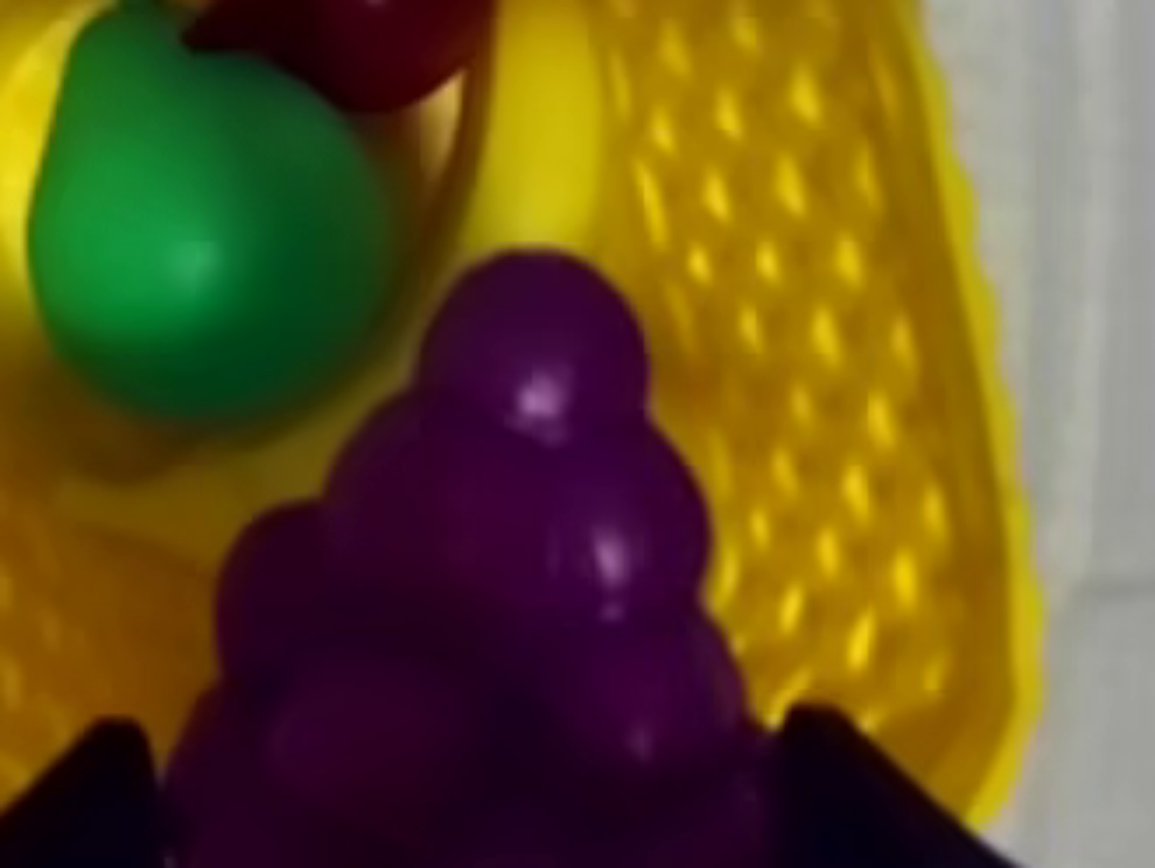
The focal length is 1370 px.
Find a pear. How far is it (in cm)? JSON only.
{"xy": [197, 232], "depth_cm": 21.0}
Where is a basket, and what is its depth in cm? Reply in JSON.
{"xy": [897, 320], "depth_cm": 21.9}
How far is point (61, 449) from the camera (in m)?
0.237
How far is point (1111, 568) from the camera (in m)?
0.325
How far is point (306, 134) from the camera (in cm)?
21.9
